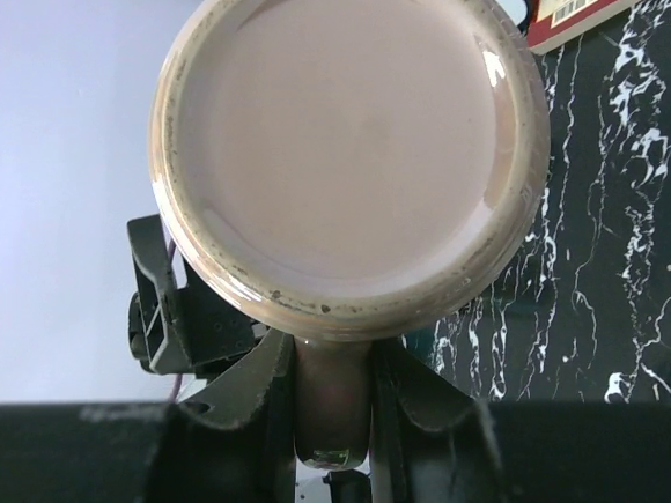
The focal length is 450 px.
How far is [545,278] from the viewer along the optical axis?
44.2 cm

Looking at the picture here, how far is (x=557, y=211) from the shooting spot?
0.44 metres

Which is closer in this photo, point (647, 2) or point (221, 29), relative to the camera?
point (221, 29)

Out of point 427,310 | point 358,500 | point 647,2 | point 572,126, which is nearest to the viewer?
point 427,310

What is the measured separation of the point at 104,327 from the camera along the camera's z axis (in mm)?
799

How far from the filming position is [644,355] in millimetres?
327

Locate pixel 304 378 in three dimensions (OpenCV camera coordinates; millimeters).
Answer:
(-7, 29, 102)

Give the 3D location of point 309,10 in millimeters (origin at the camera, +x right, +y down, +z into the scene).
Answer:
(-5, -47, 90)

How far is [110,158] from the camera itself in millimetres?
779

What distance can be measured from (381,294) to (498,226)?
25mm

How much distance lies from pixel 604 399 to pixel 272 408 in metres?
0.37

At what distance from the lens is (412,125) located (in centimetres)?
8.6

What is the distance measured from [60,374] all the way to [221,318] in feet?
2.23

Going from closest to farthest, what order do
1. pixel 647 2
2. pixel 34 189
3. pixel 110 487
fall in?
pixel 110 487 < pixel 647 2 < pixel 34 189

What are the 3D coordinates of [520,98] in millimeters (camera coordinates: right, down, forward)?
(34, -29, 84)

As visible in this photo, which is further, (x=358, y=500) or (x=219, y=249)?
(x=358, y=500)

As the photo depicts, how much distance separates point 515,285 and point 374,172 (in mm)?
448

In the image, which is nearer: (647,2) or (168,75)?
(168,75)

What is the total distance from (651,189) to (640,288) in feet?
0.25

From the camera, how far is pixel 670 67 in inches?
13.20

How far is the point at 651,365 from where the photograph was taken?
0.32m

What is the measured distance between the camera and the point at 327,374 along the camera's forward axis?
10.0cm

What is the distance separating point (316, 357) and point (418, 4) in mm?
76
